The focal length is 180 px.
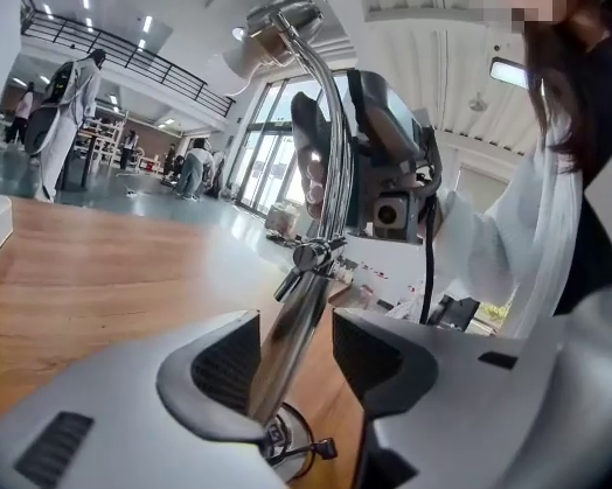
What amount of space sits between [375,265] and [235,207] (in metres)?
3.90

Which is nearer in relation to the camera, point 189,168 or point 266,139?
point 189,168

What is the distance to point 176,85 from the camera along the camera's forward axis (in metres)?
3.29

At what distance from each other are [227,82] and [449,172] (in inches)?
282.95

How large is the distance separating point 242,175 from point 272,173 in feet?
4.13

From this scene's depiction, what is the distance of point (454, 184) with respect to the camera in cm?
217.0

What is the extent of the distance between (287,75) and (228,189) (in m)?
4.17

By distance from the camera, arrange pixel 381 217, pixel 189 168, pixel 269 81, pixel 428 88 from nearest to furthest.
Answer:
pixel 381 217
pixel 428 88
pixel 189 168
pixel 269 81

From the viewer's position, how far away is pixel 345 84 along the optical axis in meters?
3.40

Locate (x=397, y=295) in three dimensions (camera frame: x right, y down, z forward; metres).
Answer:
(1.705, 0.979, 3.084)

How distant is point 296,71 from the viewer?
3766 millimetres

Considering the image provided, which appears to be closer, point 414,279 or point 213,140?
point 414,279

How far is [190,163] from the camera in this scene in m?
2.87

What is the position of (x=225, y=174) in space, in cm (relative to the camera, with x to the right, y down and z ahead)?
(-260.5, -226.0, 511.1)

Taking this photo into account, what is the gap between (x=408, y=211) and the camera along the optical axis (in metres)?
0.15

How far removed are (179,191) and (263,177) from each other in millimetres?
2306

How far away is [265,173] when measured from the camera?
4624 mm

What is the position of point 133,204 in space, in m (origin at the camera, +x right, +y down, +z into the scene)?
(-2.308, -0.479, 1.722)

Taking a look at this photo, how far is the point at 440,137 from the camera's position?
82.92 inches

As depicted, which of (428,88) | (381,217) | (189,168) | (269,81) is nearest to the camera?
(381,217)

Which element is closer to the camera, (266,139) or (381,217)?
(381,217)

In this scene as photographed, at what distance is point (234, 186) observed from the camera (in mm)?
5229

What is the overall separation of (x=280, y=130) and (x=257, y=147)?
92.3 cm
